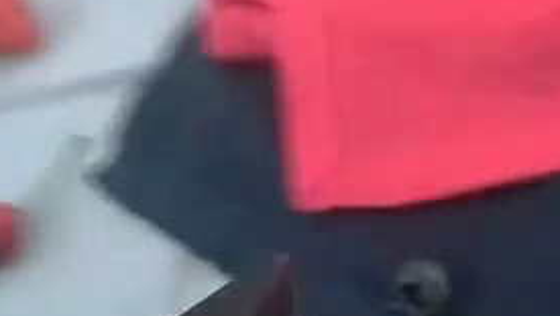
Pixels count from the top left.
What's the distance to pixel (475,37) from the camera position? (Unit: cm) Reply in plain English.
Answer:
From the lens, pixel (475,37) is about 18.0 centimetres away.
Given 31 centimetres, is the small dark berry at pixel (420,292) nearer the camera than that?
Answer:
Yes
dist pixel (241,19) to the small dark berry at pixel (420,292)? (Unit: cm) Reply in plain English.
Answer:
Straight-line distance, pixel (241,19) to the small dark berry at pixel (420,292): 10.3 centimetres.
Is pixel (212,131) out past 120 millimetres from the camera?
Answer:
Yes
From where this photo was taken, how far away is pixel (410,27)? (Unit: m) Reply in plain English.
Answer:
Looking through the camera, pixel (410,27) is about 0.189 metres away.
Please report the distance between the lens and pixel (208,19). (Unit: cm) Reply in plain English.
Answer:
The camera is separated from pixel (208,19) by 23.1 centimetres.
